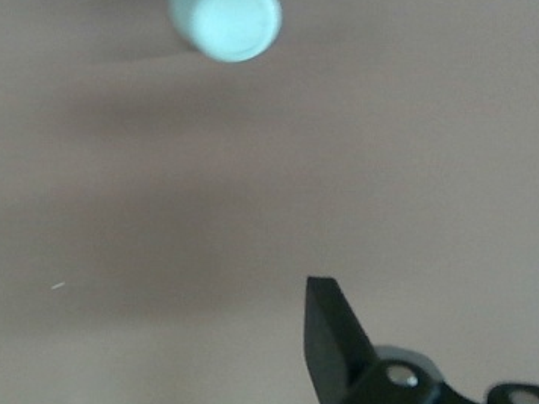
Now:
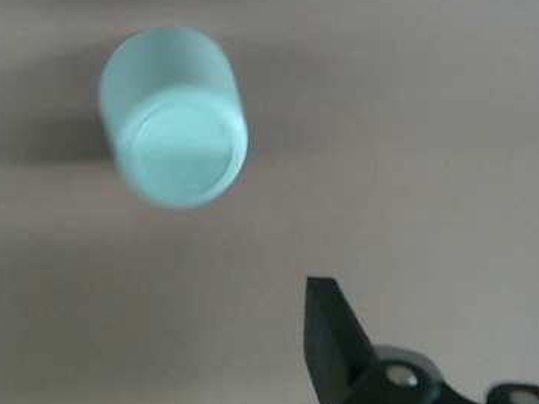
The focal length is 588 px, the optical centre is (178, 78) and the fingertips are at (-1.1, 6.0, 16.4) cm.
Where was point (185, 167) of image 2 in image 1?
[236, 30]
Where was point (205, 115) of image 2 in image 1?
out of view
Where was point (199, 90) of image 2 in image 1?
out of view
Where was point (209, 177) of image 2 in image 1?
[252, 37]
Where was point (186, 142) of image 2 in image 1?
[234, 11]
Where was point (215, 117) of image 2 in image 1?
out of view
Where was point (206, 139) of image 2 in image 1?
[249, 10]
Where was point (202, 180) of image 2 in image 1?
[247, 39]
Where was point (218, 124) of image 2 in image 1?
[258, 1]
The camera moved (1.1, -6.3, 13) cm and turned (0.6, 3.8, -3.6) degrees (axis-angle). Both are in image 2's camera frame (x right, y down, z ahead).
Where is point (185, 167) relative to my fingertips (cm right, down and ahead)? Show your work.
Same point in image 1: (236, 30)
Lens distortion: small
With the camera's turn undone = (236, 30) rotated by (-0.6, -3.8, 3.6) degrees = (200, 39)
Disparity in y = 39 - 167 = -128 px
Pixels from centre = 39 - 78 = -39 px
Depth = (focal length * move down - pixels from centre * move ahead) / disparity = (588 * (-6.3) - (-39) * 13) / (-128) = (-3704.4 - (-507)) / (-128) = -3197.4 / (-128) = 25.0 cm
Right of the camera = (x - centre x) * depth / focal length = (185 - 178) * 25.0 / 588 = 0.3 cm
Down from the camera = (y - centre y) * depth / focal length = (167 - 78) * 25.0 / 588 = 3.8 cm
Offset = (right, down, depth) - fingertips = (0.3, 3.8, 25.0) - (-1.1, 6.0, 16.4) = (1.4, -2.2, 8.6) cm
Would closing now pinch that exact spot? no
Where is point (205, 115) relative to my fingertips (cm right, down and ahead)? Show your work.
Same point in image 1: out of view, so can't triangulate
Depth by eye ≈ 24.5 cm
Right of the camera = (x - centre x) * depth / focal length = (205 - 178) * 24.5 / 588 = 1.1 cm
Down from the camera = (y - centre y) * depth / focal length = (115 - 78) * 24.5 / 588 = 1.5 cm
Offset = (right, down, depth) - fingertips = (1.1, 1.5, 24.5) - (-1.1, 6.0, 16.4) = (2.2, -4.5, 8.1) cm
Would closing now pinch that exact spot? no
